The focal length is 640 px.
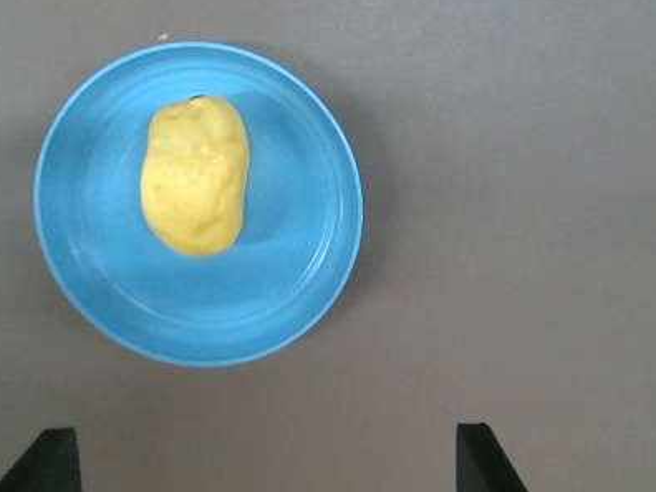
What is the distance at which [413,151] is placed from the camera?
394 mm

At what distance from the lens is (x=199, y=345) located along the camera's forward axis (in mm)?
411

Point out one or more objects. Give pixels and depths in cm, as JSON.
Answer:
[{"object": "potato", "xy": [194, 178], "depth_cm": 35.0}]

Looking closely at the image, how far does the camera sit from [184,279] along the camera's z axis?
0.409 metres

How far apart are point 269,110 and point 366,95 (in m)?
0.060

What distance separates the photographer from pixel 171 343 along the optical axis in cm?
41.1

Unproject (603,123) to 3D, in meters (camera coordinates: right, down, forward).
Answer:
(0.167, -0.074, 0.387)

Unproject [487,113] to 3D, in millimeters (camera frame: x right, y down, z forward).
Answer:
(97, -81, 387)

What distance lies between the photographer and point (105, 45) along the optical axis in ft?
1.247

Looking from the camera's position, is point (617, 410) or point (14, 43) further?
point (617, 410)

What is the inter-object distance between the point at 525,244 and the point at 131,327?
0.255 meters

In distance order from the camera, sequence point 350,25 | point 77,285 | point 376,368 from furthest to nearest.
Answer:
1. point 376,368
2. point 77,285
3. point 350,25

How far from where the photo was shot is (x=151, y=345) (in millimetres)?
409

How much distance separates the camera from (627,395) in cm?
43.3

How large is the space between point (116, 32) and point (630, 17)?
12.03 inches

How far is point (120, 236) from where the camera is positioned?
1.319 ft

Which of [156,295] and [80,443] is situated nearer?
[156,295]

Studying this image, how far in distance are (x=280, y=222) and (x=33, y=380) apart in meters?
0.206
